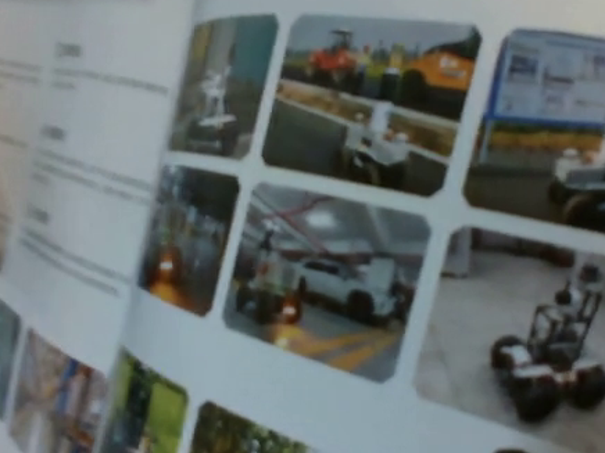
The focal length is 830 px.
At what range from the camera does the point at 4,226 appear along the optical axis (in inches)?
11.87

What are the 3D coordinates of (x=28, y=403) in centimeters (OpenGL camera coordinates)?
(-9.0, -5.8, -27.6)

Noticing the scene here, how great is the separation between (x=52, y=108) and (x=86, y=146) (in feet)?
0.082

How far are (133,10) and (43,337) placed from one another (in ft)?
0.354

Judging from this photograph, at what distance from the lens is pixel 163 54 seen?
0.839 ft

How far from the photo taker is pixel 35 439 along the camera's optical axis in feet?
0.888

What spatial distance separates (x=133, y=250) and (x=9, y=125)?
87 millimetres

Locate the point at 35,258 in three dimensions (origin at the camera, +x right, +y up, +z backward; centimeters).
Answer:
(-8.9, -1.1, -28.5)

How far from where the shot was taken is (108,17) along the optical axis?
274mm

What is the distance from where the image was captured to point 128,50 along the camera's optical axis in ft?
0.874

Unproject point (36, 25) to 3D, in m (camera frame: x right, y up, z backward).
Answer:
(-0.091, 0.069, -0.299)

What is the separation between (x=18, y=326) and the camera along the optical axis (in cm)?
28.7

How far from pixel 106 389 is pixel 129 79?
0.095 metres

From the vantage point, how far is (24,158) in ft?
0.975

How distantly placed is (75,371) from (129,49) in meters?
0.101

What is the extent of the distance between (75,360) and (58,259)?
0.035m

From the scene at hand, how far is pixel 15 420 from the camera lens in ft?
0.922

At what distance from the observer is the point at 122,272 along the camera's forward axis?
252 millimetres
